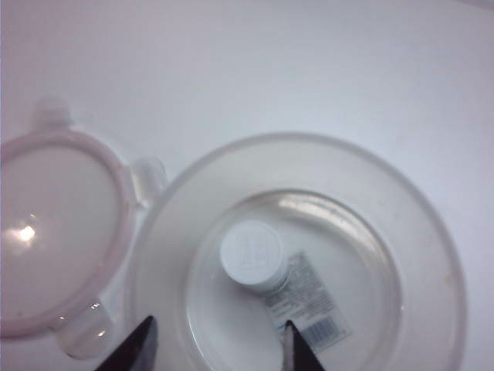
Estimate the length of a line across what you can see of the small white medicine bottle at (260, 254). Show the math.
Real size ≈ 3.1 cm
Endpoints: (225, 271), (282, 245)
Size in the image = √((282 − 225)² + (271 − 245)²) = 63 px
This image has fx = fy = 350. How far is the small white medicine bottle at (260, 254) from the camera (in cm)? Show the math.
Depth = focal length × real size ÷ size in the image = 350 × 3.1 ÷ 63 = 17.2 cm
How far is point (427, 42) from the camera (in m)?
0.278
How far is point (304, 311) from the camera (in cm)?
21.7
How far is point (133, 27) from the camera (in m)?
0.332
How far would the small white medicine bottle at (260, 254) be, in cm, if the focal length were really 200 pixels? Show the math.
Depth = focal length × real size ÷ size in the image = 200 × 3.1 ÷ 63 = 9.8 cm
